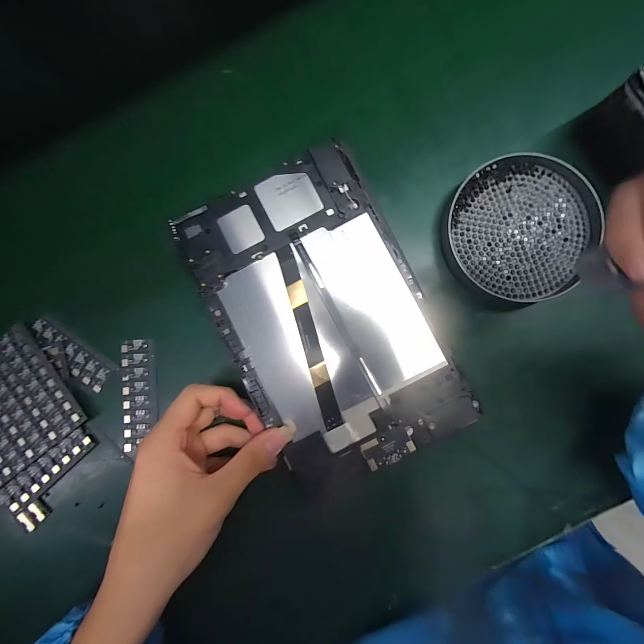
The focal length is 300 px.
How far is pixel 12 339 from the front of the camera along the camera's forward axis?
27.2 centimetres

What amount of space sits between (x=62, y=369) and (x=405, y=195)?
0.344m

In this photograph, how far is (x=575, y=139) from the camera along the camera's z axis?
252mm

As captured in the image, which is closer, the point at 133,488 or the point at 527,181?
the point at 133,488

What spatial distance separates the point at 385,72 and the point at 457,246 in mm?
192

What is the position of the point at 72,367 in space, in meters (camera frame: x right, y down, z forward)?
(-0.224, 0.041, 0.271)

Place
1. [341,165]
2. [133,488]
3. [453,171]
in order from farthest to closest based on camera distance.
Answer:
[453,171] > [341,165] > [133,488]

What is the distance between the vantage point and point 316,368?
0.232 meters

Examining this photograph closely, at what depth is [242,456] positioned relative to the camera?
217mm

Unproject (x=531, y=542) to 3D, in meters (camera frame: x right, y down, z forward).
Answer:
(0.168, 0.176, 0.242)

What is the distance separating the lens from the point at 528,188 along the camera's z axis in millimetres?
247

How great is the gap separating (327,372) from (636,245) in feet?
0.589

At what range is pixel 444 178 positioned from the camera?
0.854ft

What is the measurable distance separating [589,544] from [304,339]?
0.393 meters

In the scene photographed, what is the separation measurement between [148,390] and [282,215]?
0.633 feet

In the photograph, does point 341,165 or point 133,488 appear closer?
point 133,488

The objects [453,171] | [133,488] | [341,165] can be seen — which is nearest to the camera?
[133,488]

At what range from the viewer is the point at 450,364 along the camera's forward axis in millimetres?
229

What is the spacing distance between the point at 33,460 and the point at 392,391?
319 mm

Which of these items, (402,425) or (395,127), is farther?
(395,127)

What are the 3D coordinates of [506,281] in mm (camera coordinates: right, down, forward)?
(150, -33, 244)

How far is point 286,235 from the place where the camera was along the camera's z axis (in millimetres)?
237

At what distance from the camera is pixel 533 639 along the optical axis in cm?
21.5
